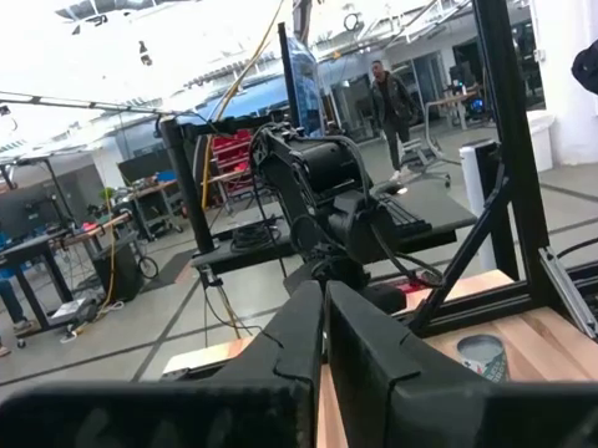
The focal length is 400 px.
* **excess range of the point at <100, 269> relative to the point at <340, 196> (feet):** 13.0
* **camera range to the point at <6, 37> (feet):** 12.0
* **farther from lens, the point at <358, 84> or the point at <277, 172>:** point at <358, 84>
